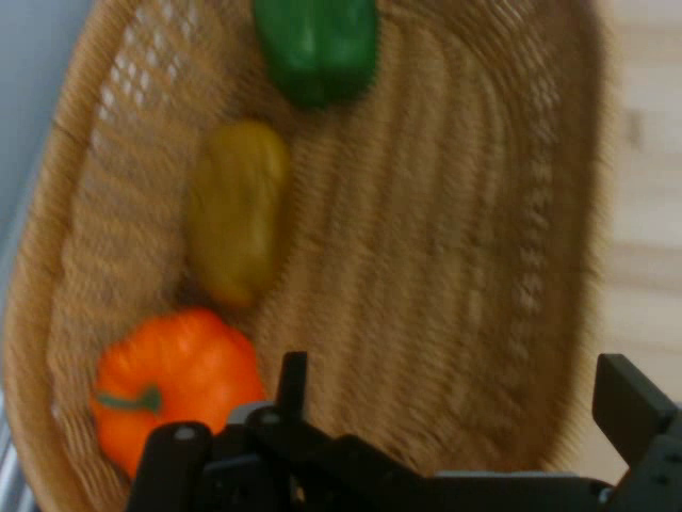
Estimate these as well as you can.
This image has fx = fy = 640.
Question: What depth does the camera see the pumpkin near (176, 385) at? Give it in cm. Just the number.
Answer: 29.8

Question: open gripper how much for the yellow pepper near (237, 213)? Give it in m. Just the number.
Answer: 0.050

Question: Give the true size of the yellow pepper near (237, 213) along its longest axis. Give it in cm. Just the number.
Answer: 9.3

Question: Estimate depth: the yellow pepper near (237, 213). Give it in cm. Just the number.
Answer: 30.3

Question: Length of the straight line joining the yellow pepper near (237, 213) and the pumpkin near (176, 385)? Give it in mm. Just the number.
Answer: 84

